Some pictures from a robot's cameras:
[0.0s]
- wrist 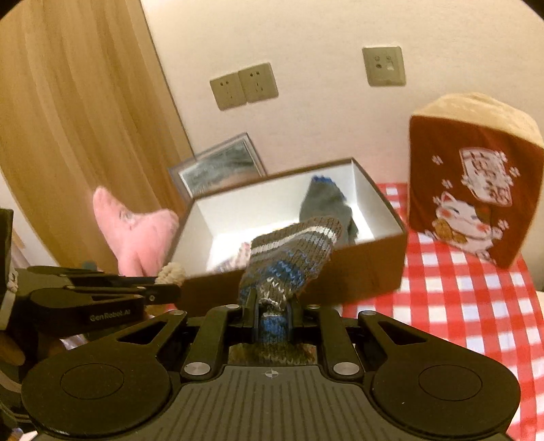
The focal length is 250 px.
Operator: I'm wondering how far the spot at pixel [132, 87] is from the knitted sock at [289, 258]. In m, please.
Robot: 0.623
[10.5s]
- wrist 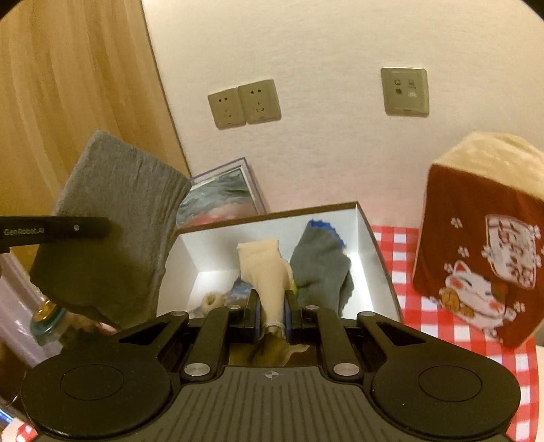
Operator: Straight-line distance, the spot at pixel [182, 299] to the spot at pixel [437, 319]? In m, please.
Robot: 0.444
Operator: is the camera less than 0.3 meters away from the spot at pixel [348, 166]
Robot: No
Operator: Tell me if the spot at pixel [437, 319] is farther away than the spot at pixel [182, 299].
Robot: No
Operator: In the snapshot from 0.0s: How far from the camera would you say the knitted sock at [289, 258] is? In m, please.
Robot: 0.136
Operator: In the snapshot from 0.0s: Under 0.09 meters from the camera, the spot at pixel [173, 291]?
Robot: No
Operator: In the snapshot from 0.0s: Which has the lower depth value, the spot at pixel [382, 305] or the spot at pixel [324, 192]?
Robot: spot at pixel [382, 305]
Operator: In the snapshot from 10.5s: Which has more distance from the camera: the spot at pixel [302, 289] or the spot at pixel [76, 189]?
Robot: spot at pixel [302, 289]
